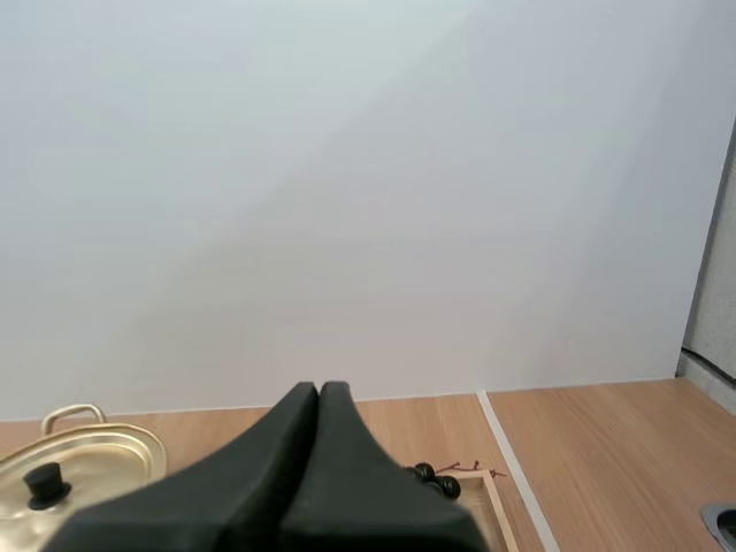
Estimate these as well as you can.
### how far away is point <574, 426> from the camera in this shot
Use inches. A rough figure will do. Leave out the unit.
19

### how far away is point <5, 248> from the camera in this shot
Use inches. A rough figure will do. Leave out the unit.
18

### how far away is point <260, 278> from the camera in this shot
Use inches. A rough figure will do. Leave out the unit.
19

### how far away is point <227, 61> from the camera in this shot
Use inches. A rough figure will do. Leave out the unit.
16

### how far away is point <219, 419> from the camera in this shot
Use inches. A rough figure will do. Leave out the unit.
21

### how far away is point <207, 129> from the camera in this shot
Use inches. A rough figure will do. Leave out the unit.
17

